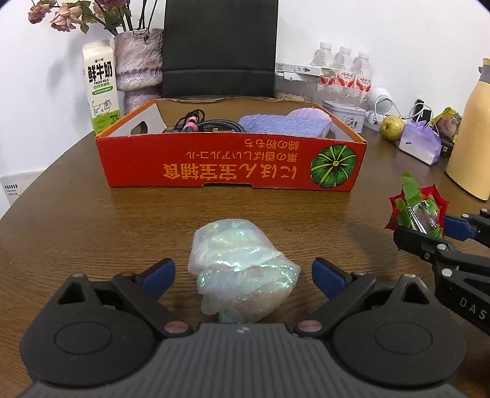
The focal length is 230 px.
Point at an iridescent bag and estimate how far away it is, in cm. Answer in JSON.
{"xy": [242, 269], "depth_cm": 11.4}
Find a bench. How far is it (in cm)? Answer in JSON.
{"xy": [92, 220], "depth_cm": 21.5}
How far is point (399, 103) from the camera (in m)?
0.590
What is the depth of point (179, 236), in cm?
20.6
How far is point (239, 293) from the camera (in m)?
0.111
